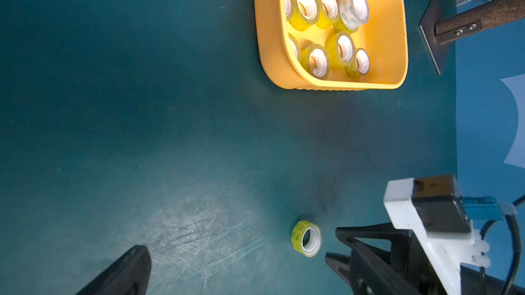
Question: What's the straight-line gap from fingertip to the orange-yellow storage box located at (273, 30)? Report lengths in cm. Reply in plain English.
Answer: 17.9 cm from the fingertips.

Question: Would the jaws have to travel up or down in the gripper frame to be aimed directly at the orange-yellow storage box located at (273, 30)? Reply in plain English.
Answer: Move the gripper up.

